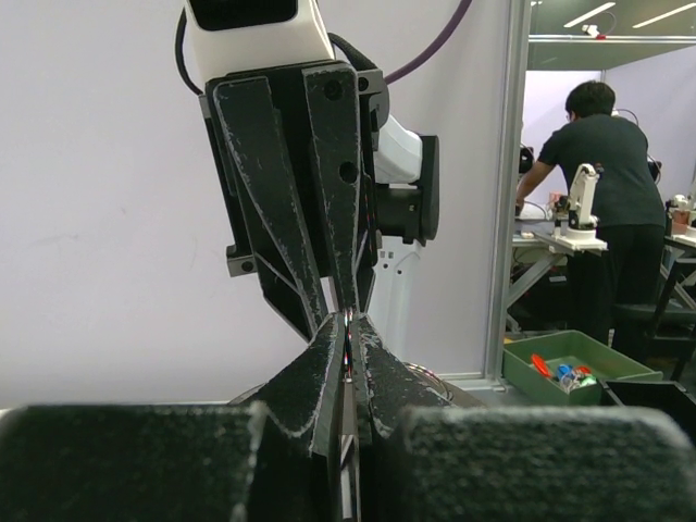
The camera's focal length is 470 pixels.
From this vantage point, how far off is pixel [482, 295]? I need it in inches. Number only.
33.6
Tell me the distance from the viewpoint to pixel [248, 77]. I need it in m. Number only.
0.189
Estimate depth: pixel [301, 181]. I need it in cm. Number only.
20.6
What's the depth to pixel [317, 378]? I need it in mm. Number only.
91
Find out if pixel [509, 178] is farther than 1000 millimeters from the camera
No
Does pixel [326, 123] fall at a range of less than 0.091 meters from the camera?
No
